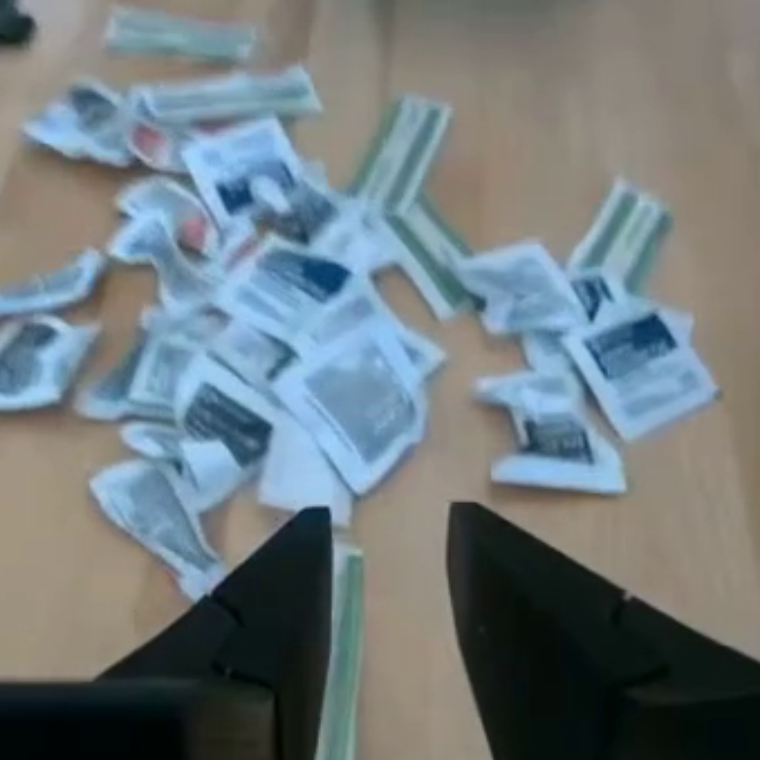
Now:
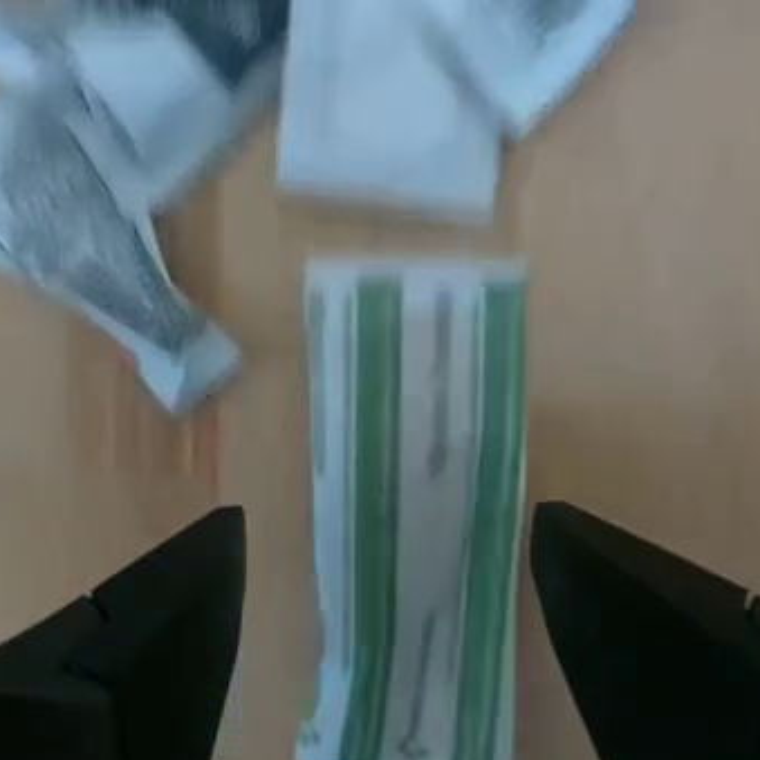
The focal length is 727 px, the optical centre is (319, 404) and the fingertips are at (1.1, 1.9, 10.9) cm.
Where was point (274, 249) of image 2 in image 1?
[252, 531]
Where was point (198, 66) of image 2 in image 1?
[231, 456]
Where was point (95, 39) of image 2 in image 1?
[190, 443]
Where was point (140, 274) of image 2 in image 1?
[189, 537]
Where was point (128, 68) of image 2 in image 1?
[202, 454]
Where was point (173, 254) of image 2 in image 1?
[207, 529]
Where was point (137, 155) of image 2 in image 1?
[198, 488]
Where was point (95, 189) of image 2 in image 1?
[174, 500]
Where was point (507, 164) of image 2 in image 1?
[356, 505]
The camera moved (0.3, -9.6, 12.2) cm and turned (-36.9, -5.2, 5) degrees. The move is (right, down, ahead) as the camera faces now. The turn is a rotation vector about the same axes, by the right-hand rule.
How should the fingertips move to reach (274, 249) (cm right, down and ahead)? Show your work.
Same point in image 1: (252, 531)
Lens distortion: small
Without the rotation = (252, 531) rotated by (36.9, 5.2, -5) degrees = (307, 38)
Disparity in y = 38 − 249 = -211 px
Pixels from centre = 38 − 404 = -366 px
Depth = (focal length × move down − pixels from centre × move ahead) / disparity = (727 × (-9.6) − (-366) × 12.2) / (-211) = (-6979.2 − (-4465.2)) / (-211) = -2514 / (-211) = 11.9 cm
Right of the camera = (x − centre x) × depth / focal length = (274 − 319) × 11.9 / 727 = -0.7 cm
Down from the camera = (y − centre y) × depth / focal length = (249 − 404) × 11.9 / 727 = -2.5 cm
From the fingertips = (right, down, depth) − fingertips = (-0.7, -2.5, 11.9) − (1.1, 1.9, 10.9) = (-1.8, -4.4, 1.0) cm
Would the fingertips close on that exact spot? no
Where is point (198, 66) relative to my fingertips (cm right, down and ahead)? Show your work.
Same point in image 1: (231, 456)
Lens distortion: small
Without the rotation = (231, 456) rotated by (36.9, 5.2, -5) degrees = (272, -56)
Disparity in y = -56 − 66 = -122 px
Pixels from centre = -56 − 404 = -460 px
Depth = (focal length × move down − pixels from centre × move ahead) / disparity = (727 × (-9.6) − (-460) × 12.2) / (-122) = (-6979.2 − (-5612)) / (-122) = -1367.2 / (-122) = 11.2 cm
Right of the camera = (x − centre x) × depth / focal length = (198 − 319) × 11.2 / 727 = -1.9 cm
Down from the camera = (y − centre y) × depth / focal length = (66 − 404) × 11.2 / 727 = -5.2 cm
From the fingertips = (right, down, depth) − fingertips = (-1.9, -5.2, 11.2) − (1.1, 1.9, 10.9) = (-3.0, -7.1, 0.3) cm
Would the fingertips close on that exact spot? no
